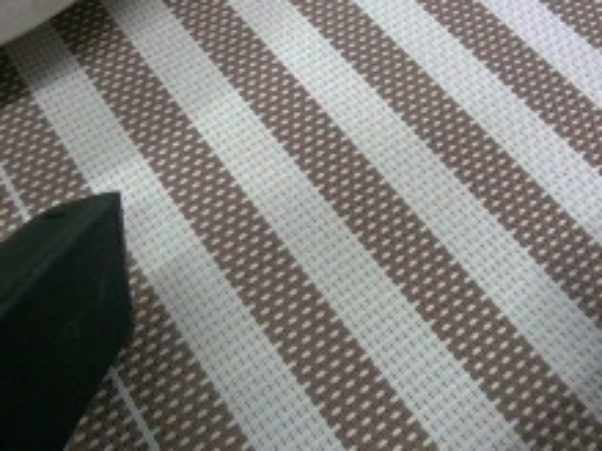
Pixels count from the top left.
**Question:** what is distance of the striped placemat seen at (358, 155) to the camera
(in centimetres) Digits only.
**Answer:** 11.2

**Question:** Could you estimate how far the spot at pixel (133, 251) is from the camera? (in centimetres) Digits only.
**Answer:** 10.5

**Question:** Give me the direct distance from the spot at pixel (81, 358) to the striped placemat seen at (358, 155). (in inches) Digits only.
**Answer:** 2.5

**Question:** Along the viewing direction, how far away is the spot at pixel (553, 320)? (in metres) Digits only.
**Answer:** 0.098

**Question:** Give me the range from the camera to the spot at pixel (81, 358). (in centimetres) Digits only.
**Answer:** 7.1

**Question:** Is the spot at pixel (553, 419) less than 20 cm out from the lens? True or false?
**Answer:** true

